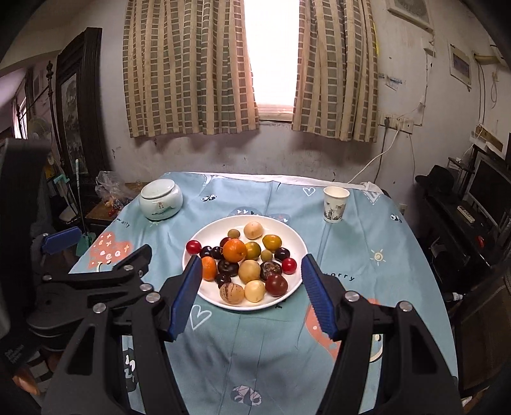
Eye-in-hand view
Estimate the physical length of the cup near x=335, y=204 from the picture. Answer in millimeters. Somewhere around 94 mm.
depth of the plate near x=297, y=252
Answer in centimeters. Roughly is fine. It's 40 cm away.
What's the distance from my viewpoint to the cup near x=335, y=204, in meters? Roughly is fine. Close to 0.47 m.
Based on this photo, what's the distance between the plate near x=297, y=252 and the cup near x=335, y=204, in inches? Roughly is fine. The distance is about 7 in.
